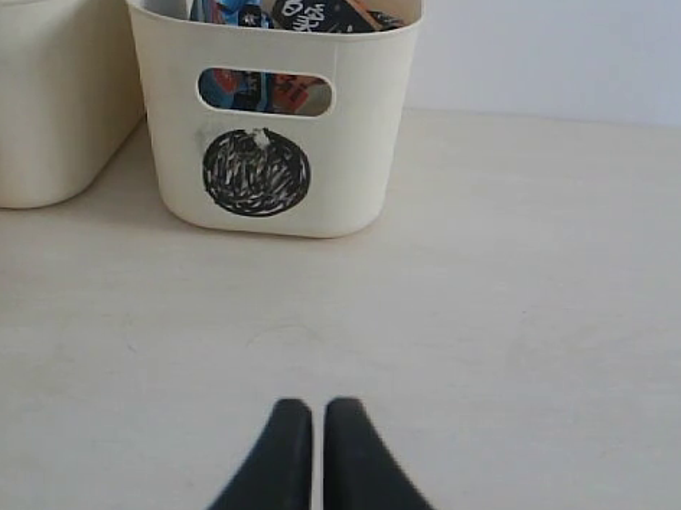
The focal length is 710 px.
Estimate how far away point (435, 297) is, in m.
0.435
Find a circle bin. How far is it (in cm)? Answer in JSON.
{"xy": [339, 150], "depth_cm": 42.9}
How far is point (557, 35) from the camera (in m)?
0.611
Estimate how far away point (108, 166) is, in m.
0.542
